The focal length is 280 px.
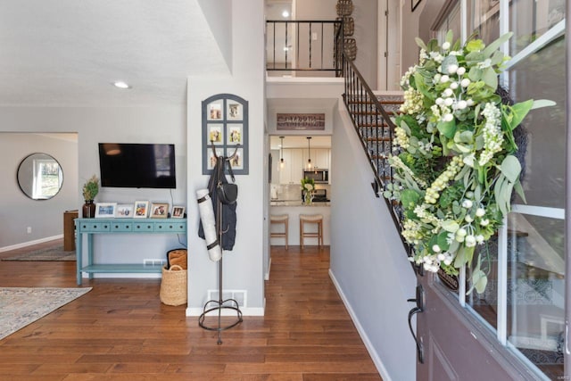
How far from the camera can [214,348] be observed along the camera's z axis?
2391 mm

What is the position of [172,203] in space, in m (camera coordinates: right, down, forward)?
(-1.66, 0.20, 4.11)

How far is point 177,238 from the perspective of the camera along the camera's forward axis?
4117 millimetres

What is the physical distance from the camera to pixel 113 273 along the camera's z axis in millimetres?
4035

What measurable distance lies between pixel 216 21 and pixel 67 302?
3.46 m

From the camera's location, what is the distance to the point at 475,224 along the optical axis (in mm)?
688

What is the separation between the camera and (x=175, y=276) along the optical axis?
10.4 feet

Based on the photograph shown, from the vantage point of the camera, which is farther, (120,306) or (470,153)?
(120,306)

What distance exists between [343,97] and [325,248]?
10.9 feet

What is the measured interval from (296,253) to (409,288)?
390 centimetres

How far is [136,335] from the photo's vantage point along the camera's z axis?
257 cm

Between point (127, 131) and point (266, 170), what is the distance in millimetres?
2121

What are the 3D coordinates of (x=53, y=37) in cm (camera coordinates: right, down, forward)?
(-166, -109, 199)

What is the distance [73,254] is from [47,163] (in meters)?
2.58

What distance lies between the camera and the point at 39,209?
6.27 metres

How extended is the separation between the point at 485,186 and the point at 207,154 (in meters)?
2.61

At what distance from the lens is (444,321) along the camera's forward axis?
3.18 feet

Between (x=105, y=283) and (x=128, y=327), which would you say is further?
(x=105, y=283)

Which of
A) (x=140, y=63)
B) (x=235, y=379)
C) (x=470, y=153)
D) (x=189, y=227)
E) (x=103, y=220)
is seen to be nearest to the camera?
(x=470, y=153)

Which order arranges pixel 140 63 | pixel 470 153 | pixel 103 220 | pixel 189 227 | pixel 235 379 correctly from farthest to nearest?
1. pixel 103 220
2. pixel 189 227
3. pixel 140 63
4. pixel 235 379
5. pixel 470 153

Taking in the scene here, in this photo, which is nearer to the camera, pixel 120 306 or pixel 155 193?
pixel 120 306

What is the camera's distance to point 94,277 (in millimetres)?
4062

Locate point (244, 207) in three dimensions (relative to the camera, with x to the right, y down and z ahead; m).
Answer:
(-0.44, 0.18, 2.93)
